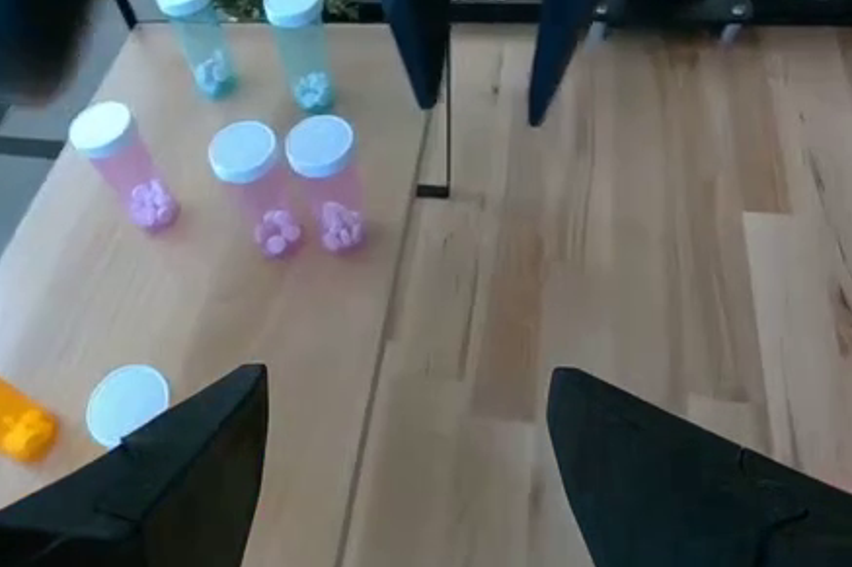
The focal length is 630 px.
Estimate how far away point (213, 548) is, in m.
0.08
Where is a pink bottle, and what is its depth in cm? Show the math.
Pixel: (106, 137)
Edges: (87, 110), (174, 220)
Size in the image = √((174 - 87)² + (220 - 110)²) = 140 px
Real size ≈ 6.3 cm
Distance from the camera = focal length · real size / size in the image = 630 · 6.3 / 140 = 28.4 cm
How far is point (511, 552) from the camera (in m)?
0.34
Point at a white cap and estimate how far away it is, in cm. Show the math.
Pixel: (131, 392)
Edges: (88, 428), (160, 374)
Size in the image = √((160 - 88)² + (428 - 374)²) = 90 px
Real size ≈ 2.6 cm
Distance from the camera = focal length · real size / size in the image = 630 · 2.6 / 90 = 18.2 cm
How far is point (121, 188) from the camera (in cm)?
28.4
